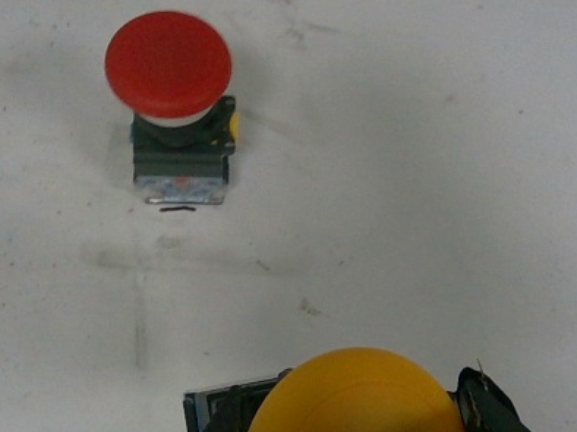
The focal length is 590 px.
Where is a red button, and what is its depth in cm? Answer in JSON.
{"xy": [169, 65], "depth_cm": 17.7}
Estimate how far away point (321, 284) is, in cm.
23.8
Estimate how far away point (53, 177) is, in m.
0.243
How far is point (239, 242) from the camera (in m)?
0.241
